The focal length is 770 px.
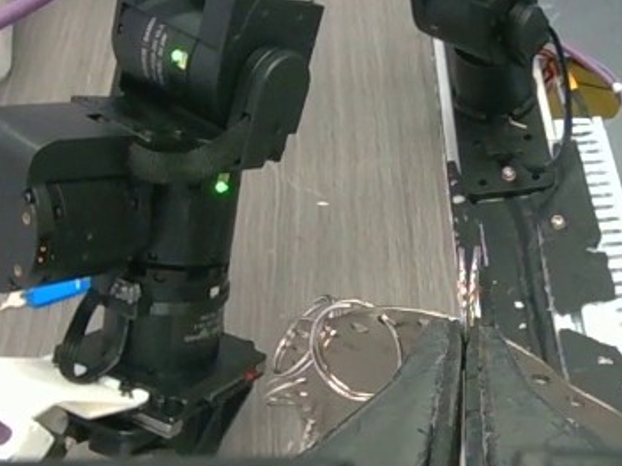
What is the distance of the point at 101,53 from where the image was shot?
74.9cm

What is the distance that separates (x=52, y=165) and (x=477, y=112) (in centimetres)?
36.7

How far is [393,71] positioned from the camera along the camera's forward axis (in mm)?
665

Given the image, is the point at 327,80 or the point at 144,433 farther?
the point at 327,80

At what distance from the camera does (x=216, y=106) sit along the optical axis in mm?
334

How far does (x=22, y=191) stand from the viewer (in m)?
0.30

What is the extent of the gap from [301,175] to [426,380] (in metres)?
0.51

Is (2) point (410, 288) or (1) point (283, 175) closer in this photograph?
(2) point (410, 288)

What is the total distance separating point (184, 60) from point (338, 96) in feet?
1.10

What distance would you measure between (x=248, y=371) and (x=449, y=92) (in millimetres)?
314

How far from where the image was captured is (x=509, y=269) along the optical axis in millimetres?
522

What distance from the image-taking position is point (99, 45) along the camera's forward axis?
757 millimetres

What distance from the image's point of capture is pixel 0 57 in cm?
73.1

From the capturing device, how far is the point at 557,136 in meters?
0.58

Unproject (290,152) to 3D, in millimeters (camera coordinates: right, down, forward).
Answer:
(-13, -65, 631)

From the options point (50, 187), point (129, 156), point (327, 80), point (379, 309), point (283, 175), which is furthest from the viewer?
point (327, 80)

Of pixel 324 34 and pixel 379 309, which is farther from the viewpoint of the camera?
pixel 324 34

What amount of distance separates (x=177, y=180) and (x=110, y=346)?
0.311 ft

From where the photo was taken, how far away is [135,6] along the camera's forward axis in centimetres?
35.0

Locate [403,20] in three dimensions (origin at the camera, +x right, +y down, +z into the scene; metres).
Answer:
(0.087, -0.196, 0.702)

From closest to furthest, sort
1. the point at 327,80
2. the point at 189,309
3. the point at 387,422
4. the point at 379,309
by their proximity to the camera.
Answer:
the point at 387,422 → the point at 189,309 → the point at 379,309 → the point at 327,80

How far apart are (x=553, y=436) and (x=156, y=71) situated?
11.57 inches

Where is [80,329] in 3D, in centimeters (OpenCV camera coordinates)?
(-10.9, 4.7, 40.2)
